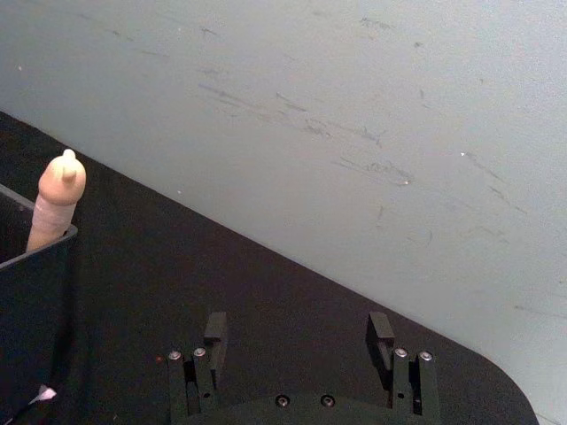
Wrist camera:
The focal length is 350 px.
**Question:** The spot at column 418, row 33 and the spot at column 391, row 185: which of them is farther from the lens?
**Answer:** The spot at column 391, row 185

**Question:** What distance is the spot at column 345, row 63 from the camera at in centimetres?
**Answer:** Roughly 36.4 centimeters

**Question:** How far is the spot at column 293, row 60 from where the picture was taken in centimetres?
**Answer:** Roughly 37.9 centimeters

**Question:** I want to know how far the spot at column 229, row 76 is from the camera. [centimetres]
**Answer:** Roughly 40.5 centimeters

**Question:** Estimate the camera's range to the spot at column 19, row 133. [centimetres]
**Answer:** Roughly 47.7 centimeters

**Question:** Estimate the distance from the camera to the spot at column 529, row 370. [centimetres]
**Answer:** Roughly 41.4 centimeters

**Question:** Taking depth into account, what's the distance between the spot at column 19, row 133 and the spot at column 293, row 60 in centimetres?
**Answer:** Roughly 39.3 centimeters

